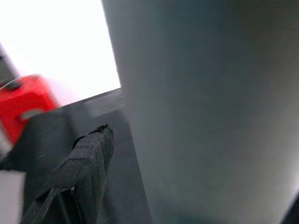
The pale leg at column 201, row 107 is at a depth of 43 mm.
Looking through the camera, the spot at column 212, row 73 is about 39 mm away.
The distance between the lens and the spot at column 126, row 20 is 38 mm.
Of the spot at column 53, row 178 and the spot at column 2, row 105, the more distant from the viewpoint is the spot at column 2, row 105.
